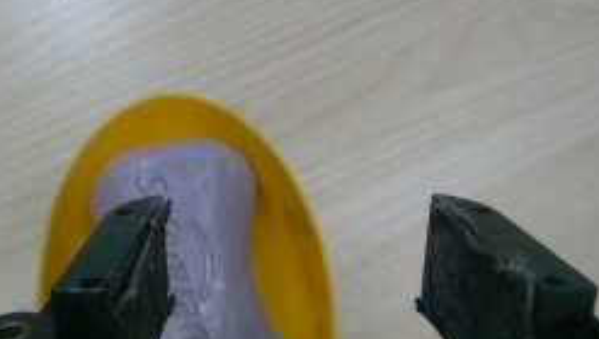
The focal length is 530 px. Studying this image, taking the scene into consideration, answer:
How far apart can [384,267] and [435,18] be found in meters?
0.128

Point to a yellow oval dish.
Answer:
[314,306]

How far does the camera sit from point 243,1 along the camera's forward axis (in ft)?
0.868

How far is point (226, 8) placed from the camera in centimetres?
26.2

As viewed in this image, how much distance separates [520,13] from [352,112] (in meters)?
0.100

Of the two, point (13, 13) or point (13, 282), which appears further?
point (13, 13)

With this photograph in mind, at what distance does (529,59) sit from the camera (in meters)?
0.250

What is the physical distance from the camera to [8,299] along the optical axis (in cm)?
19.8

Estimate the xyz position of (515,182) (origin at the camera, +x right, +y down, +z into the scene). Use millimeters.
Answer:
(87, 6, 221)

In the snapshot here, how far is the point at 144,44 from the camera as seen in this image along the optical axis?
0.819 feet

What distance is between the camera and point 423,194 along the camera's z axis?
0.219 metres

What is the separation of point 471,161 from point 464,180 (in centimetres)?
1.0

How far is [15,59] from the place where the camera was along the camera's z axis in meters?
0.245

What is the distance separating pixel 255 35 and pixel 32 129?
0.367 ft

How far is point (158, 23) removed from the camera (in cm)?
25.6

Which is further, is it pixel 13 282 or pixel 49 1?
pixel 49 1

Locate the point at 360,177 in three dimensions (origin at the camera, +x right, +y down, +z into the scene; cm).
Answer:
(2.4, 0.4, 22.1)
